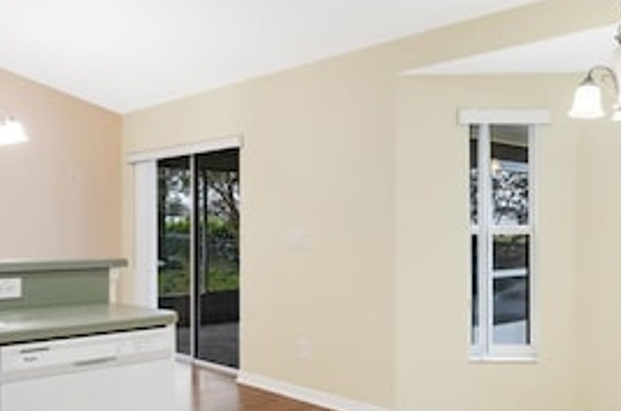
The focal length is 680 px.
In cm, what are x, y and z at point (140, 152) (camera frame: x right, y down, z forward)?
(-166, -52, 684)

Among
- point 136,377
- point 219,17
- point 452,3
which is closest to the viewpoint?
point 136,377

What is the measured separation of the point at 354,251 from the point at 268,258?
38.1 inches

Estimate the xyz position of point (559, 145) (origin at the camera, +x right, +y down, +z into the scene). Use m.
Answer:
(1.58, -0.38, 4.22)

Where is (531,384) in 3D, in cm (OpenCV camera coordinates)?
(142, 115, 422)

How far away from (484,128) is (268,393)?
2548 millimetres

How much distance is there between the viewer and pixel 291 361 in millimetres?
5105

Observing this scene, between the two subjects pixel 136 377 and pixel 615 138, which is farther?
pixel 615 138

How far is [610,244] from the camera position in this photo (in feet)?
13.3

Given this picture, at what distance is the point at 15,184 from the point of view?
6.53 metres

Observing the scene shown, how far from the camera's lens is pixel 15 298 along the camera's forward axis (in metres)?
2.84

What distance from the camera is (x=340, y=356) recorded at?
4721 mm

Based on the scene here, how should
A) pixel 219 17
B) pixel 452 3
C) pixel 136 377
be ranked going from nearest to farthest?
pixel 136 377 → pixel 452 3 → pixel 219 17

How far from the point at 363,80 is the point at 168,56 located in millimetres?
1695

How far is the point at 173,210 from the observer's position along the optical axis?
677 cm

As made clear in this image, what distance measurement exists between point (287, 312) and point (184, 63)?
2121 mm

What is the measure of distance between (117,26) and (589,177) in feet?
11.2

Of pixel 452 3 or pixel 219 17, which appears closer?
pixel 452 3

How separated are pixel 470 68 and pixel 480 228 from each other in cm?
103

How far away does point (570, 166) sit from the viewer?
4215 mm

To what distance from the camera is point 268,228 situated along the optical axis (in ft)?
17.6

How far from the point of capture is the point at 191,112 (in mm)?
6169

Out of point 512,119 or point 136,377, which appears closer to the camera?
point 136,377
